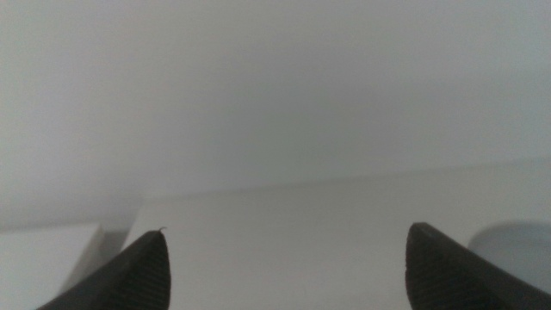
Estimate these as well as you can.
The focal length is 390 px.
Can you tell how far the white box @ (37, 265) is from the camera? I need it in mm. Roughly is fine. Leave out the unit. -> 568
